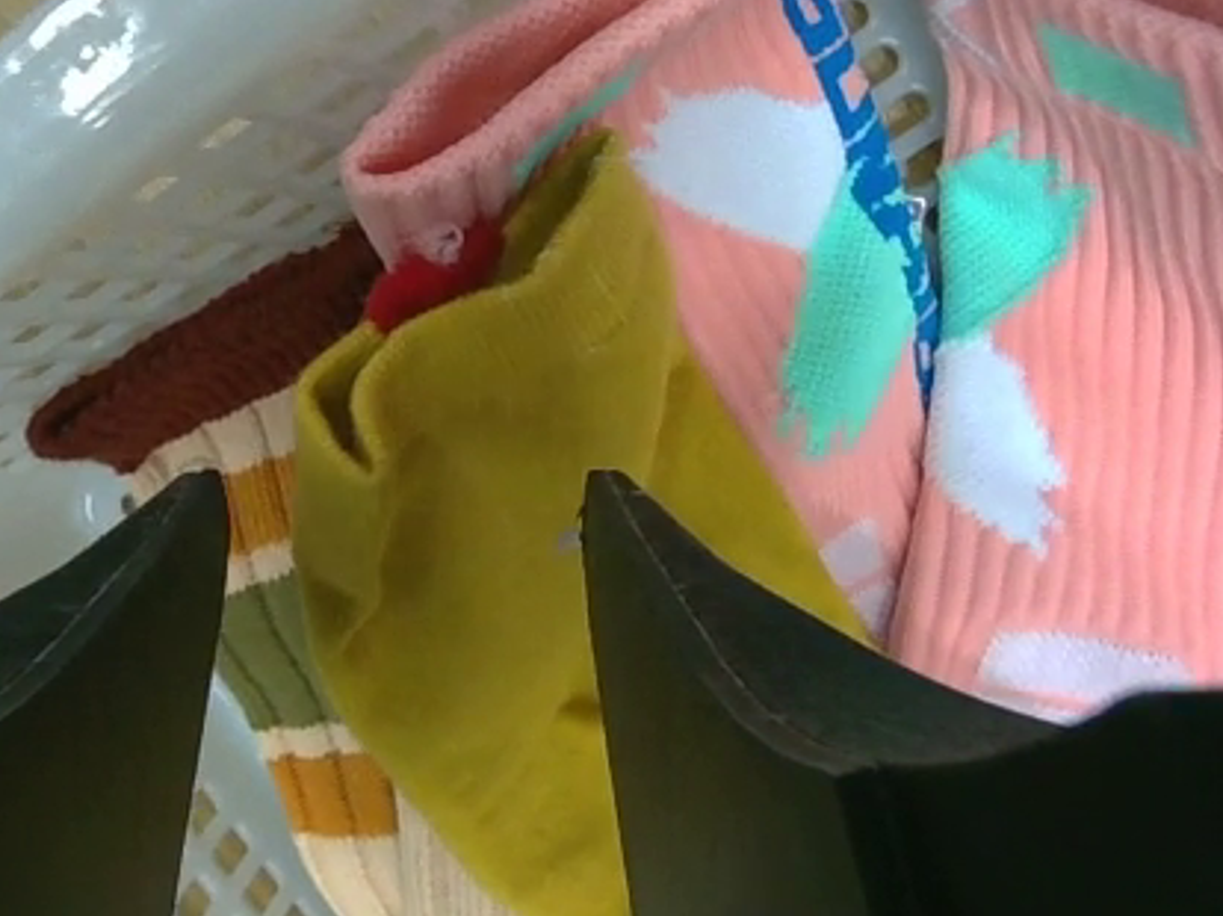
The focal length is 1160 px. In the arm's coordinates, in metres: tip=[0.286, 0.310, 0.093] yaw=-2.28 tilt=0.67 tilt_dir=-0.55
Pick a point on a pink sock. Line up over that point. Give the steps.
Pink sock: pixel (1159, 432)
Going straight down, the gripper lands at: (401, 496)
Offset right in the image ≈ 0.117 m
Offset up in the image ≈ -0.005 m (measured parallel to the ground, though from here the point appears above the landing spot)
Image right, in the arm's axes = (cos(yaw), sin(yaw)) = (cos(-2.28), sin(-2.28)) = (-0.651, -0.759)
Image up, in the arm's axes = (-sin(yaw), cos(yaw)) = (0.759, -0.651)
Move = offset right × image right + offset up × image up = 0.117 × (-0.651, -0.759) + (-0.005) × (0.759, -0.651) = (-0.080, -0.086) m
Target = tip + move = (0.286, 0.310) + (-0.080, -0.086) = (0.206, 0.224) m
Length of the move = √((-0.080)² + (-0.086)²) = 0.117 m
Lined up to begin with (within 0.02 m)? 0.117 ≥ 0.02, so no
